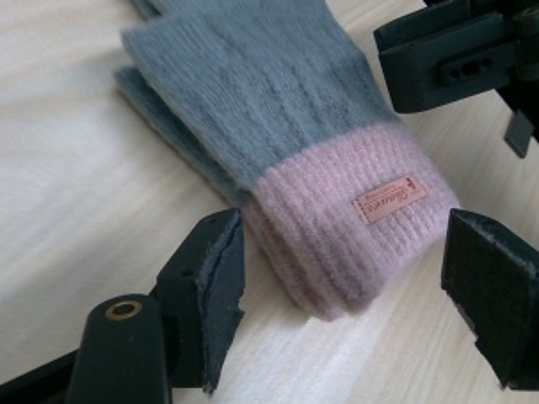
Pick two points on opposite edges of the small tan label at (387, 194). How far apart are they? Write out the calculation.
True size ≈ 1.1 cm
Opposite edges: (383, 185), (396, 211)
Size in the image = √((396 - 383)² + (211 - 185)²) = 29 px
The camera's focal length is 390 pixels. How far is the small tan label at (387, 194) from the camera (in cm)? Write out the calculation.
Distance from the camera = focal length · true size / size in the image = 390 · 1.1 / 29 = 14.8 cm
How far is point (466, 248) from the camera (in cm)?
9.1
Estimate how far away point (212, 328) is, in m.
0.076
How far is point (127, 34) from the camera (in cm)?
13.8
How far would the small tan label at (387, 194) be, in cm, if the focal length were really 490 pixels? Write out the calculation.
Distance from the camera = focal length · true size / size in the image = 490 · 1.1 / 29 = 18.6 cm
